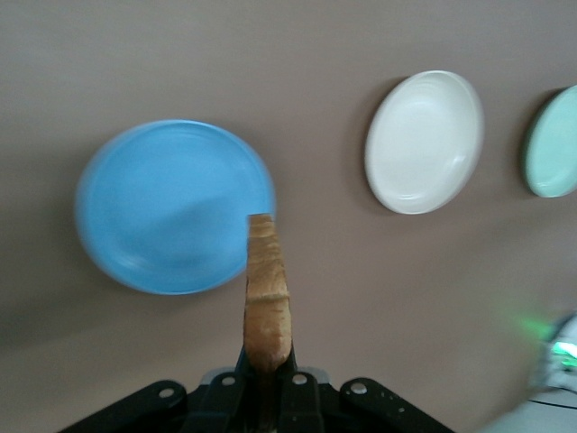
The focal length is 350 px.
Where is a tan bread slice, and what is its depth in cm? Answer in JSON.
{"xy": [267, 313], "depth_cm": 13.0}
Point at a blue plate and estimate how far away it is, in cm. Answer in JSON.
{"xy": [169, 194], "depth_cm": 38.7}
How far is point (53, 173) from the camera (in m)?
0.340
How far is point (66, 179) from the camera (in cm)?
34.6
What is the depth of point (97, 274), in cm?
38.8
